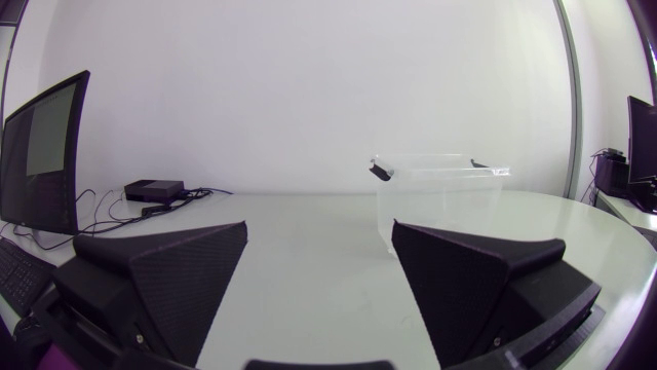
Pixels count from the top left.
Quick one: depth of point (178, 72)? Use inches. about 29 inches
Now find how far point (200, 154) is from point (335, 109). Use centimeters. about 52 centimeters
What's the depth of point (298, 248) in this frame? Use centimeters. about 46 centimeters
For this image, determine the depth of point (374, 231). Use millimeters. about 526 millimeters
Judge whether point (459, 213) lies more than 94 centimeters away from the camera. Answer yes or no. no
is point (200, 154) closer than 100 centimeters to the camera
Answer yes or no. yes
